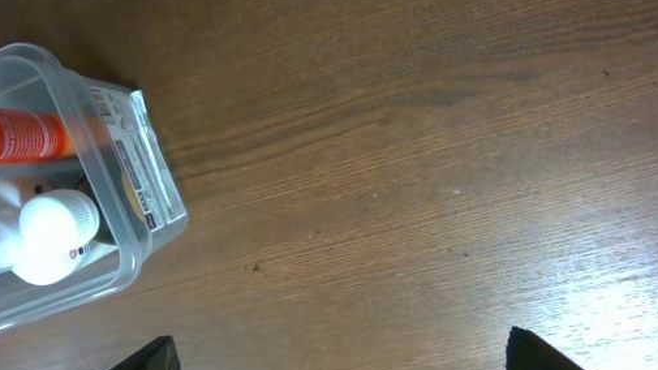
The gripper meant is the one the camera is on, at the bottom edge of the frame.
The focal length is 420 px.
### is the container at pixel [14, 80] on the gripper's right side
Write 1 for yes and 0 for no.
0

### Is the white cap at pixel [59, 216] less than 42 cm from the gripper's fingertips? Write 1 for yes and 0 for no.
1

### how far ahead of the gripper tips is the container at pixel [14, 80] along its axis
6.0 in

